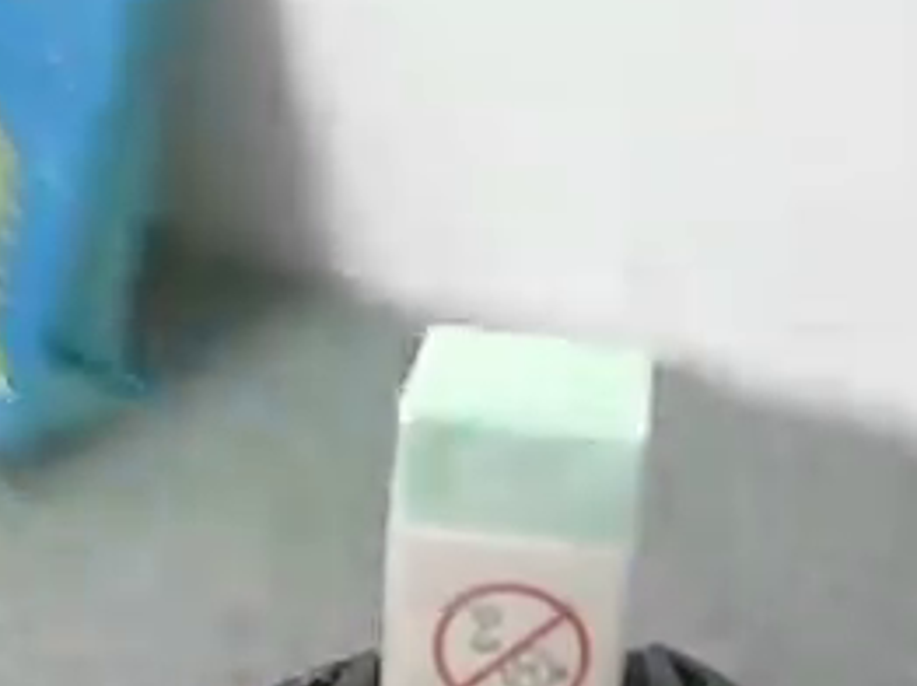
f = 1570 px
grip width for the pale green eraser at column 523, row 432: 1.6 cm.
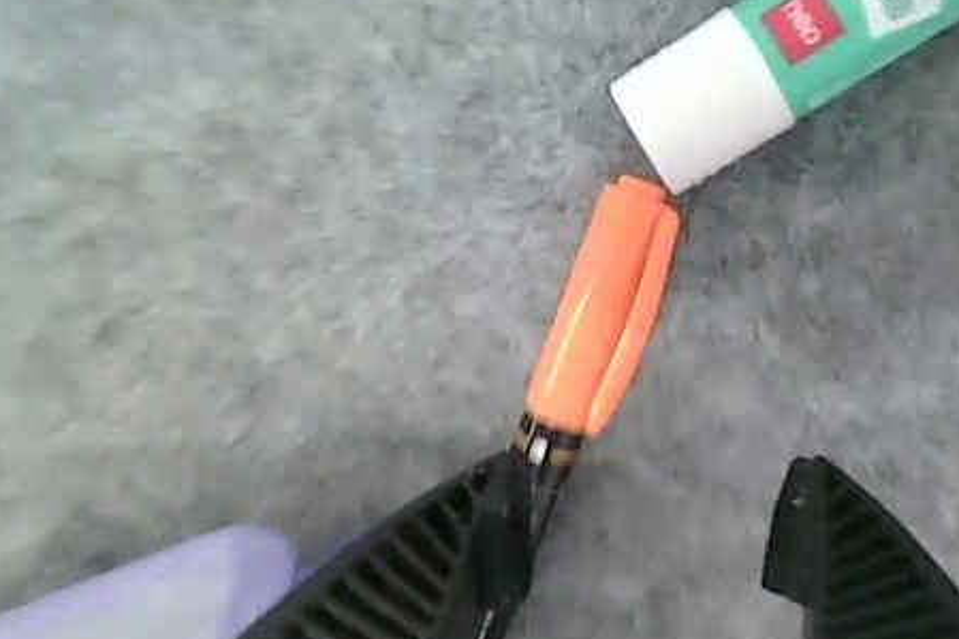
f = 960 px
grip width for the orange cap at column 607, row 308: 1.5 cm.
